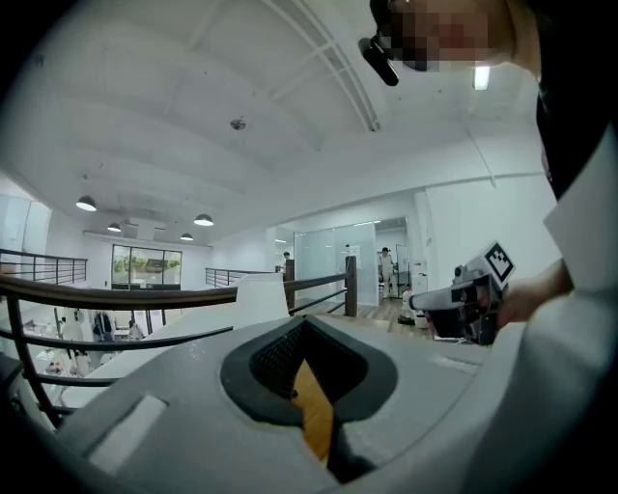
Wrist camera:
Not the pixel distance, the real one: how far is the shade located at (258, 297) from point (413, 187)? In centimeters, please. 239.9
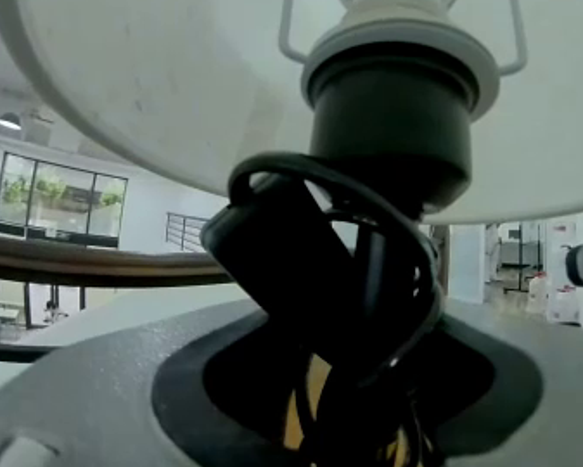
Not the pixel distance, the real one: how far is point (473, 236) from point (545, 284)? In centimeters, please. 128.0
